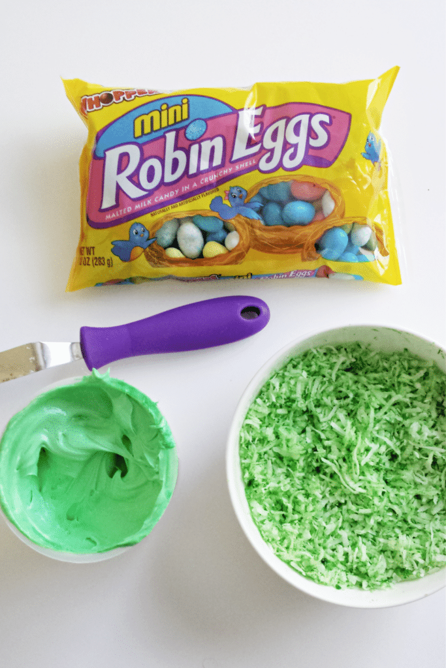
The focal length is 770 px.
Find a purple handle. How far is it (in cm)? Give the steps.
Pixel: (176, 330)
Opposite edges: (81, 349), (269, 310)
Size in pixels = sqrt((269 - 81)^2 + (349 - 310)^2) = 192 px
Physical size ≈ 11.9 cm
Depth = focal length * physical size / size in pixels = 770 * 11.9 / 192 = 47.7 cm
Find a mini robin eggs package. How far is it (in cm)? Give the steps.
Pixel: (234, 184)
Opposite edges: (82, 184), (387, 182)
Size in pixels = sqrt((387 - 82)^2 + (184 - 182)^2) = 305 px
Physical size ≈ 18.8 cm
Depth = focal length * physical size / size in pixels = 770 * 18.8 / 305 = 47.5 cm
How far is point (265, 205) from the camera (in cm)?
47.6
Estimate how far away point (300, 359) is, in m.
0.459
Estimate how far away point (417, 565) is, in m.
0.438
